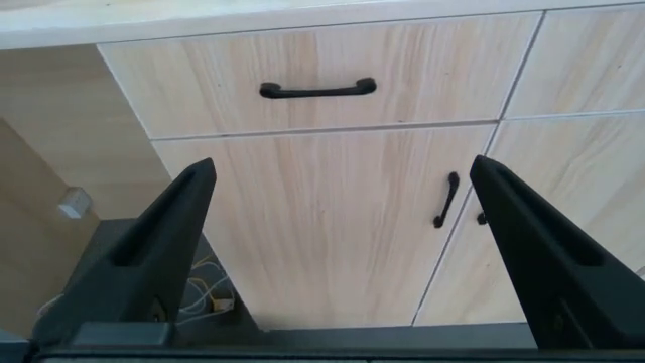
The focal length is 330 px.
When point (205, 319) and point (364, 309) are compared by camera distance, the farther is point (205, 319).
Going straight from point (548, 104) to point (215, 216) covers forty-four centimetres.
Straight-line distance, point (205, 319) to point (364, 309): fifty-seven centimetres.
